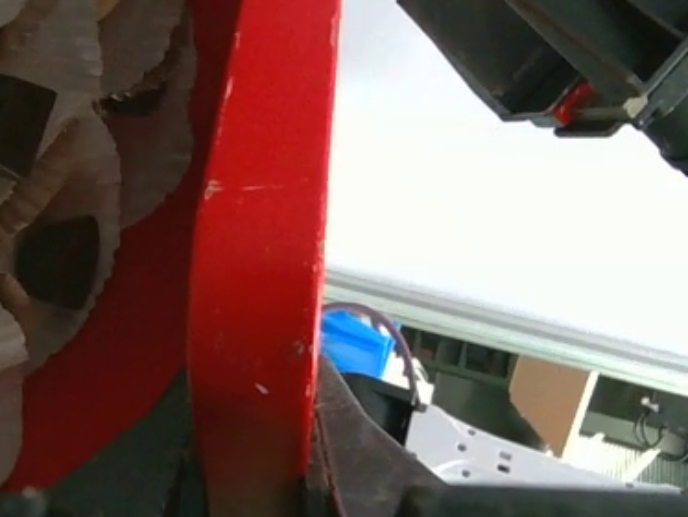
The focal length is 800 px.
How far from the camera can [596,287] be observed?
87.0 centimetres

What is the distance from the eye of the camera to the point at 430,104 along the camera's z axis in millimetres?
715

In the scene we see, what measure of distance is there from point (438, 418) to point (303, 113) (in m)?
0.489

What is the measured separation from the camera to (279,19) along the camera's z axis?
9.6 cm

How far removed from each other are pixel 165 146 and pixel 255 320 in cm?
26.5

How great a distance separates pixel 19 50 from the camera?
204 mm

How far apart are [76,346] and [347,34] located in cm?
45.6

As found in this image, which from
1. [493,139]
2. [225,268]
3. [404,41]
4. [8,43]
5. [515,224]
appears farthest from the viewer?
[515,224]

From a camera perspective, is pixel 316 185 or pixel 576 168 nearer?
pixel 316 185

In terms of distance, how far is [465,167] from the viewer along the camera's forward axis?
0.768 metres

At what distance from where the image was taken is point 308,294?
0.078 meters

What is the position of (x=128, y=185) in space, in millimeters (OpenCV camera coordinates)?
(-87, -29, 315)

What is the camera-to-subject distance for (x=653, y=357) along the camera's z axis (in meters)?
0.912

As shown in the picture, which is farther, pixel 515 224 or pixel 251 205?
pixel 515 224

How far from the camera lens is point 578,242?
2.689ft

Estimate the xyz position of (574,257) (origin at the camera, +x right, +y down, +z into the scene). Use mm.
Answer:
(232, -1, 839)

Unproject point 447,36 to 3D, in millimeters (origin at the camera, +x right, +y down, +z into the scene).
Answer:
(47, -102, 373)

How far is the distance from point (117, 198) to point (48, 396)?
81 millimetres

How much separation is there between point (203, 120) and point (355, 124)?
418 mm

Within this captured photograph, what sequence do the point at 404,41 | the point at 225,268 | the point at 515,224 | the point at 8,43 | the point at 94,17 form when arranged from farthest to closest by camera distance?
the point at 515,224, the point at 404,41, the point at 94,17, the point at 8,43, the point at 225,268

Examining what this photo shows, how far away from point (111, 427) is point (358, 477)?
0.641 feet

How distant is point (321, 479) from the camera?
83mm

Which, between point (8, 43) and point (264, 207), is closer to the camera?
point (264, 207)
